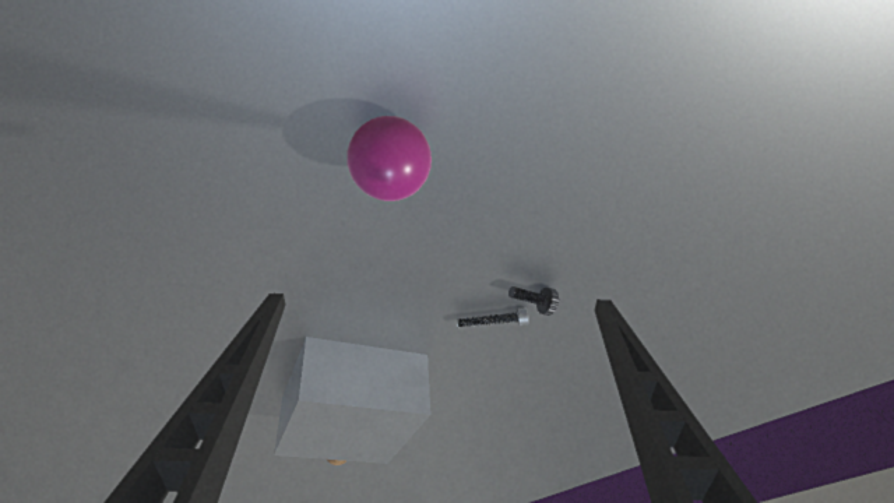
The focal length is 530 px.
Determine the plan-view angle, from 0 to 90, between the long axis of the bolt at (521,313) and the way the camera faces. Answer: about 89°
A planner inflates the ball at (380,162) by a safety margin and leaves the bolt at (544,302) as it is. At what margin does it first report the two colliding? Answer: about 9.2 cm
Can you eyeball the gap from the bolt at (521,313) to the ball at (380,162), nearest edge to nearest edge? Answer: about 10.9 cm
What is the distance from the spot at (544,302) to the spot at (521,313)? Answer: about 1.8 cm
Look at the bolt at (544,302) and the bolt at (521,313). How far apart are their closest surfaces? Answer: about 0.8 cm
